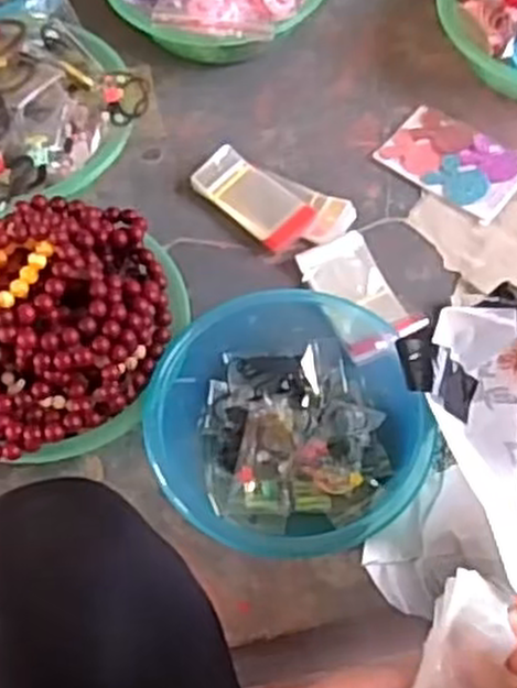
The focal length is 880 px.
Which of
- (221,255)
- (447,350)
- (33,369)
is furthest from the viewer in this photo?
(221,255)

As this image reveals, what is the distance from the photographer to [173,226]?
872 mm

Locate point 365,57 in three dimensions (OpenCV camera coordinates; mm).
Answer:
(118, -310, 988)

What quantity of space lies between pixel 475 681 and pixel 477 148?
65.7 centimetres

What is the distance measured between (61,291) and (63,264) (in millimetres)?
21

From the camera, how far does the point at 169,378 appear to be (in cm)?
70.1

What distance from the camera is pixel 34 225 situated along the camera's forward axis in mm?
697

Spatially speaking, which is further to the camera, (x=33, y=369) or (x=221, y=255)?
(x=221, y=255)

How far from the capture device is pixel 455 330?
1.858 feet

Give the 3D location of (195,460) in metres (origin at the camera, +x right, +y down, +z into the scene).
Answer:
(-0.052, 0.099, 0.732)

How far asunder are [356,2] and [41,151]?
430mm

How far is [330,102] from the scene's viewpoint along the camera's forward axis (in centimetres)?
95.2

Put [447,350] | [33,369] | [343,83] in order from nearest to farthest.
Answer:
[447,350] → [33,369] → [343,83]

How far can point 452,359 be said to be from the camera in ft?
1.85

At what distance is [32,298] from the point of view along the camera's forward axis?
66.3 cm

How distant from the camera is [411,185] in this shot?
89.2 centimetres

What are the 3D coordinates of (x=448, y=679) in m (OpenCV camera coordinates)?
(0.079, 0.141, 0.354)

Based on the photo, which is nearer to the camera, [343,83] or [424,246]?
[424,246]

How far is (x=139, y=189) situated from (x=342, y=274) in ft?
0.75

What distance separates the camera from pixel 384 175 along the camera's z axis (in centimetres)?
89.9

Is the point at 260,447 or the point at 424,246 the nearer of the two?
the point at 260,447

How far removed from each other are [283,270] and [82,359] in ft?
0.79

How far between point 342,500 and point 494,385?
0.521 ft
